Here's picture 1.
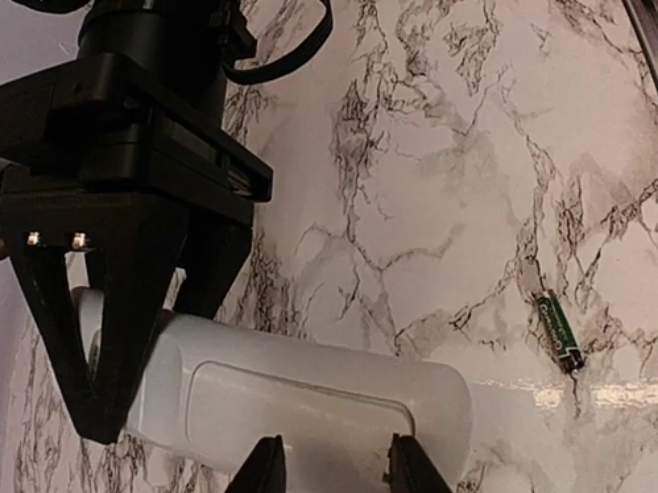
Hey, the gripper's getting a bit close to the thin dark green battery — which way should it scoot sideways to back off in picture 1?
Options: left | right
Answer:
left
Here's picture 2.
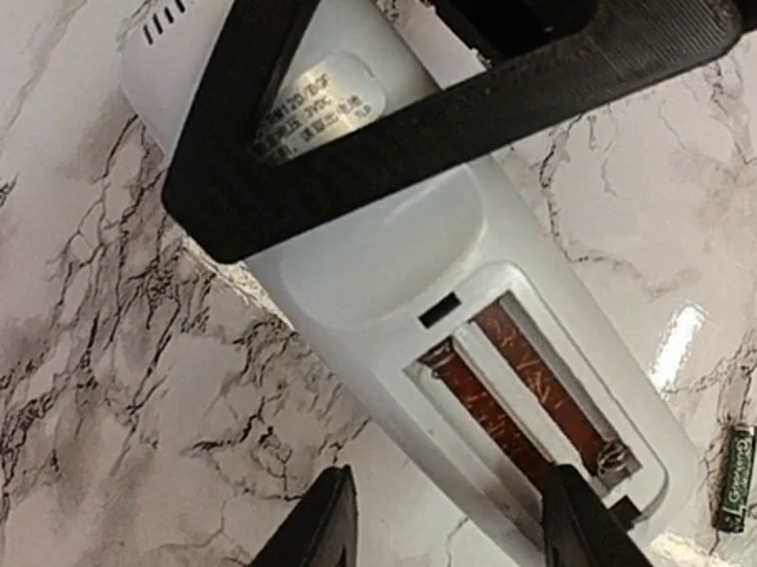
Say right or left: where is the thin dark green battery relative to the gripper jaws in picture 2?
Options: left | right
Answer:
right
